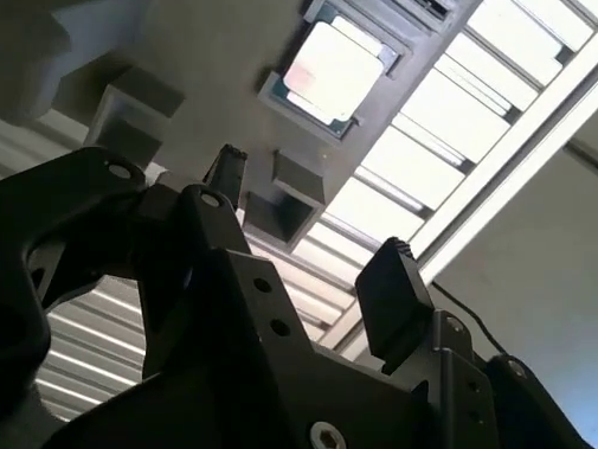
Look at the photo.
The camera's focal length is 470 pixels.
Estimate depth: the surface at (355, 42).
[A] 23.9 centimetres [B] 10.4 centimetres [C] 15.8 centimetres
[A] 23.9 centimetres
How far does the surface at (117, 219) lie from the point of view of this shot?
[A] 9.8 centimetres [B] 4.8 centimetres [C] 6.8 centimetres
[A] 9.8 centimetres
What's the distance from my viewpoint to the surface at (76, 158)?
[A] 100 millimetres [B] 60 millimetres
[A] 100 millimetres
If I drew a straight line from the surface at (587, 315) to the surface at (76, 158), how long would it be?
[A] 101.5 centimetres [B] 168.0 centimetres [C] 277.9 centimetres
[B] 168.0 centimetres
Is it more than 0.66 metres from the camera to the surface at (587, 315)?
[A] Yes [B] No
[A] Yes
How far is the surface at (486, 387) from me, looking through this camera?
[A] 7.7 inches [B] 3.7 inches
[B] 3.7 inches
